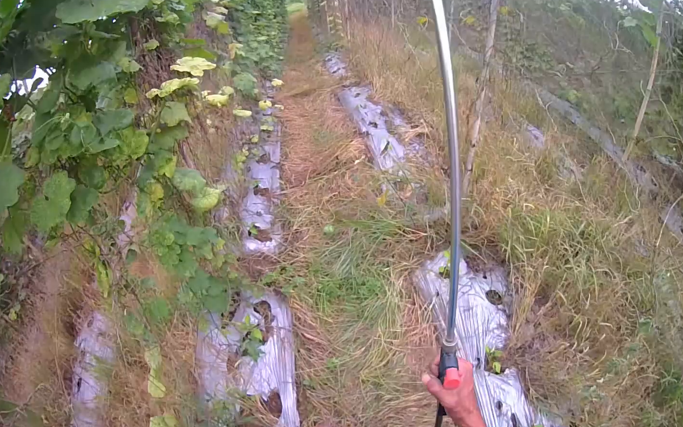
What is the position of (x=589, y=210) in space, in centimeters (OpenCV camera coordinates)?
(150.6, -8.8, 133.3)

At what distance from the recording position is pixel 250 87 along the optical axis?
2653 millimetres

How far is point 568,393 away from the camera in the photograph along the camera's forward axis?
2.799 feet

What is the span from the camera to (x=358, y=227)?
185.5 centimetres

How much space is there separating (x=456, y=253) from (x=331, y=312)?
138.5 centimetres

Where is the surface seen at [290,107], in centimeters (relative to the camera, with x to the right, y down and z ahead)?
(-64.8, -136.2, 357.0)

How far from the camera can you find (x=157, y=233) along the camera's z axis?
0.875 metres

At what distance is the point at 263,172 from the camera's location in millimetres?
2532

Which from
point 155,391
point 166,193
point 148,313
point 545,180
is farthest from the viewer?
point 545,180

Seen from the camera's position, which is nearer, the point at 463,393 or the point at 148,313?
the point at 463,393

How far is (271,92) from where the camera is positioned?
4074 mm

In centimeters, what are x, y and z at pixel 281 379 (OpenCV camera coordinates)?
(-30.8, 80.5, 127.0)

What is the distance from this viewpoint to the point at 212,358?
111.3 cm

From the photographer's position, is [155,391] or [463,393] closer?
[463,393]

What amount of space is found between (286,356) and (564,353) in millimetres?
1318

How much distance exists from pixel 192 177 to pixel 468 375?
1.085m

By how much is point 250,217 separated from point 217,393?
4.217 feet

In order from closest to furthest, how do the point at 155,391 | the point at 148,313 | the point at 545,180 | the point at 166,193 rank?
the point at 155,391 < the point at 148,313 < the point at 166,193 < the point at 545,180

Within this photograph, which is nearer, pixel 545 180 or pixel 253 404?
pixel 253 404

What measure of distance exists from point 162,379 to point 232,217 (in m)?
1.151

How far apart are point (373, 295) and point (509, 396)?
91.3 cm

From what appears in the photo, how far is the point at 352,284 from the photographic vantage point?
1649 millimetres

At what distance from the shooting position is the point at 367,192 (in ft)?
6.617
